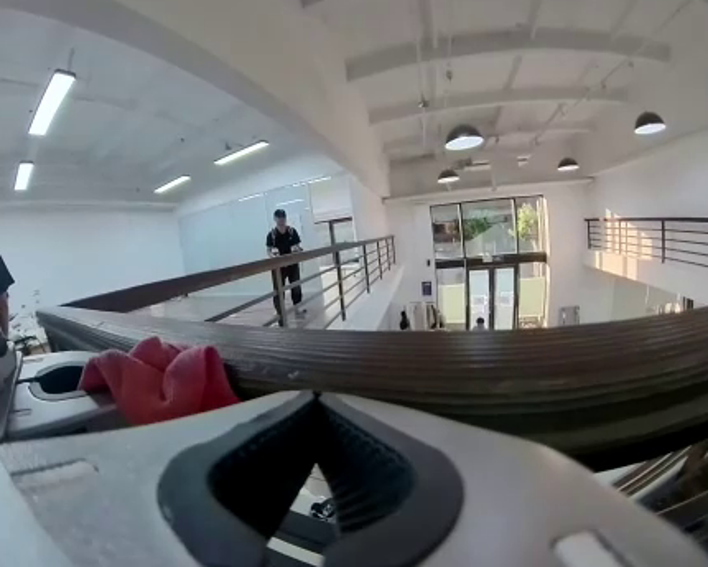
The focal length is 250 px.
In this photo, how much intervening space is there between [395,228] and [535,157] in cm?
440.9

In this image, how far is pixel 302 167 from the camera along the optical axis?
4.86m

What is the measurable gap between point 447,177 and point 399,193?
1969mm

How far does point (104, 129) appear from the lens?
2592mm

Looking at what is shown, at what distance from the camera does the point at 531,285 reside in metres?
7.05

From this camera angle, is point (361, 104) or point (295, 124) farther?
point (361, 104)

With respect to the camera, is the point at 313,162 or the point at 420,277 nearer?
the point at 313,162

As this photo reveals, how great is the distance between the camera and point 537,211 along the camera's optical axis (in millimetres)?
6558

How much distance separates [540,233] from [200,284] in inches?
339.32

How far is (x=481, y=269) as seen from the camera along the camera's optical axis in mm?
7289

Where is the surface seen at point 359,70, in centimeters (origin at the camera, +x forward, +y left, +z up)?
(302.6, -18.1, 316.6)

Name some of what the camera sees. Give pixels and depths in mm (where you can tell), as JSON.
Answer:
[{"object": "cloth", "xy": [158, 381]}, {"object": "distant railing", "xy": [277, 266], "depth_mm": 1616}, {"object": "handrail", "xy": [557, 360]}]

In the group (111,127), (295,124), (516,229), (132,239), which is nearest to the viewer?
(295,124)

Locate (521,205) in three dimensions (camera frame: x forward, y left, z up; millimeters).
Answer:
(6636, -5001, 2245)

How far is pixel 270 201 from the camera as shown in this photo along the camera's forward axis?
5101 millimetres

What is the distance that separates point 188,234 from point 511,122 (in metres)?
8.63

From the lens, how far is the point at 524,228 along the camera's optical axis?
6.76 m

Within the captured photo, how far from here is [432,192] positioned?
688.2 cm
